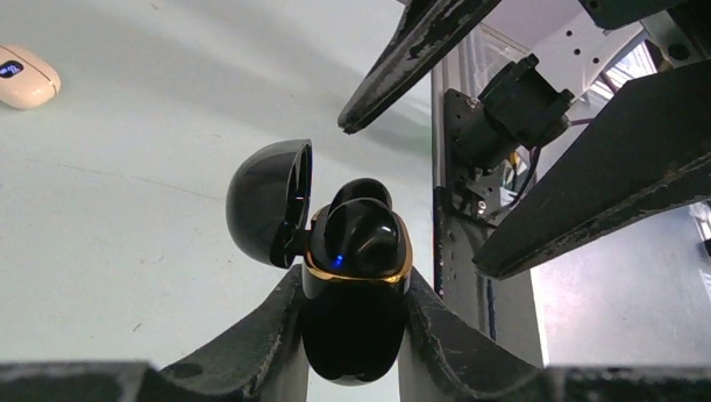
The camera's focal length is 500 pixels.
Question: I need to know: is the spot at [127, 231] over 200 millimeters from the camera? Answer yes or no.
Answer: yes

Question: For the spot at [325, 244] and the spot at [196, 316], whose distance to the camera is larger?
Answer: the spot at [196, 316]

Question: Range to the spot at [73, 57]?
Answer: 431 millimeters

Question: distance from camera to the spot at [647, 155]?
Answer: 110 millimeters

